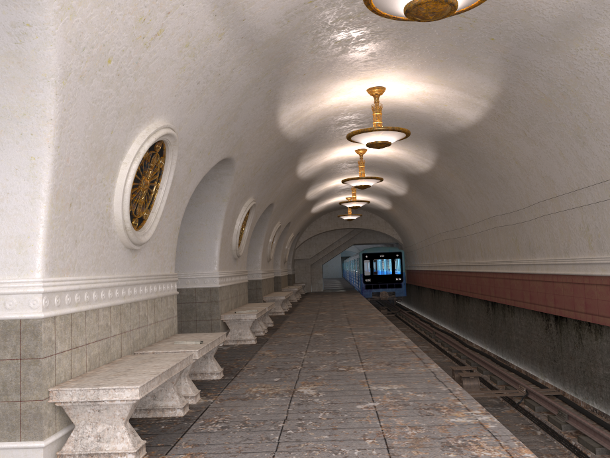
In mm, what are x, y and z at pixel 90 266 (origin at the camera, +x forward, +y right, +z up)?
(4644, -1686, -291)

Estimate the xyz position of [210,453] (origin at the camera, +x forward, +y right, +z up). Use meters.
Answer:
(4.00, -0.64, -1.52)

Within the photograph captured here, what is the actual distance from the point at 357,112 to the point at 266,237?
6.34 m

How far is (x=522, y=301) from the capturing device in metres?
11.4

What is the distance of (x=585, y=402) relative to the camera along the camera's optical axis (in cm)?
878

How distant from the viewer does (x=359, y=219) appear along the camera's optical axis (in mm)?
28355

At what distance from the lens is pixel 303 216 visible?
2301 centimetres

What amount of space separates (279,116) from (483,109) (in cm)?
314

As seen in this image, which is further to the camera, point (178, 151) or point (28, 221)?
point (178, 151)

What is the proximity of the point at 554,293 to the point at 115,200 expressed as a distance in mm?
7579

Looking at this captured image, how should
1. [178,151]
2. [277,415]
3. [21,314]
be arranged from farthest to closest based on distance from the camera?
[178,151] > [277,415] > [21,314]

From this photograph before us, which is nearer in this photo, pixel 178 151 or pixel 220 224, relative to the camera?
pixel 178 151

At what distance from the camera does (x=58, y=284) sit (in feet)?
13.3

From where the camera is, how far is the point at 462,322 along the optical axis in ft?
56.6

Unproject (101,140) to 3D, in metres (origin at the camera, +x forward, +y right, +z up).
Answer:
(4.45, -1.53, 0.67)

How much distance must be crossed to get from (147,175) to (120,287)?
107 cm

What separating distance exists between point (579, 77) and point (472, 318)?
10.5 m

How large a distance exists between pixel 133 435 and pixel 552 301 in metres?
7.93

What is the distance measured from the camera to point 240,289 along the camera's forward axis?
12.1m

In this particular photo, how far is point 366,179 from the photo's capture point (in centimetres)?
1363

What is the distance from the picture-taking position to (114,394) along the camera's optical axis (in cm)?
386

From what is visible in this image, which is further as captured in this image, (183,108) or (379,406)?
(183,108)

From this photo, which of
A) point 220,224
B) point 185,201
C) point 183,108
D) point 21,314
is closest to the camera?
point 21,314
